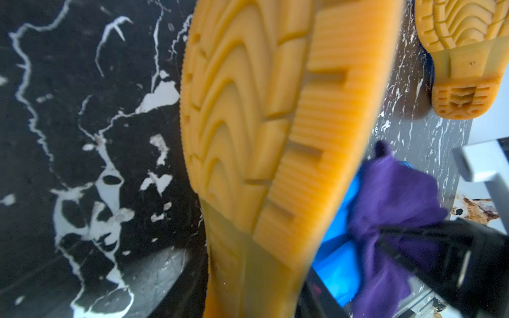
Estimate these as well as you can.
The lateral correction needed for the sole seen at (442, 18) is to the right.
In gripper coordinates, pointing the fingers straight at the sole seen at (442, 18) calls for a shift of 22.6 cm to the right and 12.8 cm up.
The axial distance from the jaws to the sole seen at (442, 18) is 18.9 cm.
